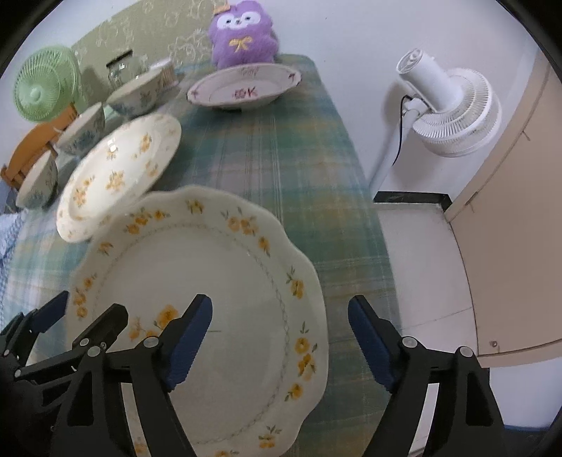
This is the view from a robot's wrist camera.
Prompt: Estimate the distance between the camera and the point at (241, 59). Tell me briefly.
Response: Maybe 30.3cm.

Prompt: What's the distance from my viewpoint to the tablecloth at pixel (281, 158)? Tell me briefly.
Response: 21.0cm or so.

Prompt: So how far is the tablecloth at pixel (281, 158) from the point at (241, 59)? Tell me briefly.
Response: Roughly 28.8cm.

Prompt: The point at (449, 251) and the point at (234, 380): which of them is farther from the lens? Tell me briefly.
Response: The point at (449, 251) is farther.

Prompt: Which has the lower depth value, the point at (180, 232) or the point at (194, 377)? Tell me briefly.
Response: It's the point at (194, 377).

Prompt: Measure how far the point at (199, 410) and the point at (133, 310) are from each other. Tell me briefly.
Response: Just about 9.4cm.

Prompt: Estimate how far the point at (180, 232) lies from the point at (234, 380) in the physical scene. Tell me briefly.
Response: 11.8cm

